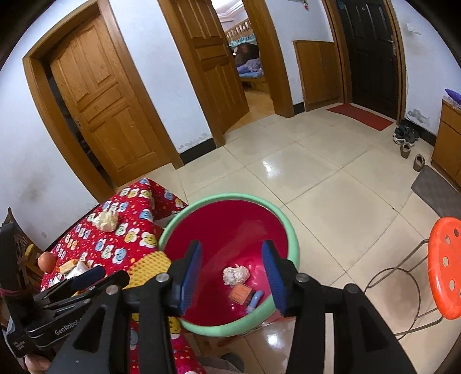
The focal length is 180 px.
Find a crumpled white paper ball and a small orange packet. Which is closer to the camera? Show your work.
Crumpled white paper ball: pixel (235, 275), depth ≈ 43.3 cm
Small orange packet: pixel (238, 293), depth ≈ 38.2 cm
Compare the depths: 38.2 < 43.3
Answer: small orange packet
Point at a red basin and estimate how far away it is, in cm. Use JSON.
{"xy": [219, 230], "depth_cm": 37.2}
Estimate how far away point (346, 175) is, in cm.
95.7
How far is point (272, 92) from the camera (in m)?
1.778
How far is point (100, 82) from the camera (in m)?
1.023
